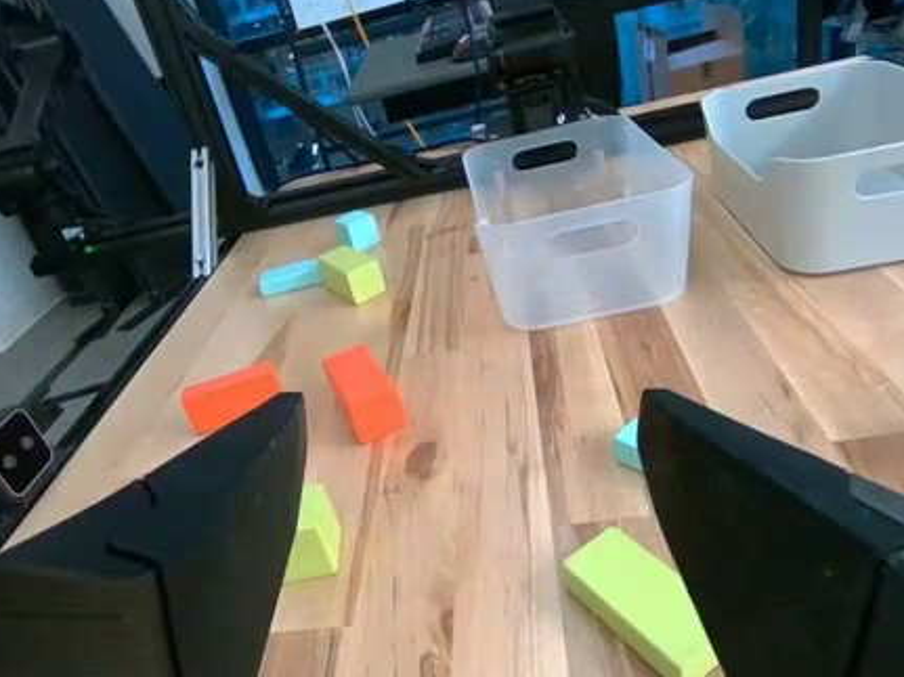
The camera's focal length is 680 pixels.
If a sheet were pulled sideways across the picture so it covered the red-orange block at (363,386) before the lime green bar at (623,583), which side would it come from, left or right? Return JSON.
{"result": "left"}

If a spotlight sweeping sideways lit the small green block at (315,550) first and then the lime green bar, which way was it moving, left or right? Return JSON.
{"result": "right"}

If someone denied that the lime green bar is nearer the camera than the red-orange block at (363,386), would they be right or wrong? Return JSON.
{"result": "wrong"}

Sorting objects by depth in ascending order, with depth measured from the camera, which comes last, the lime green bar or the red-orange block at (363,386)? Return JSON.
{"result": "the red-orange block"}

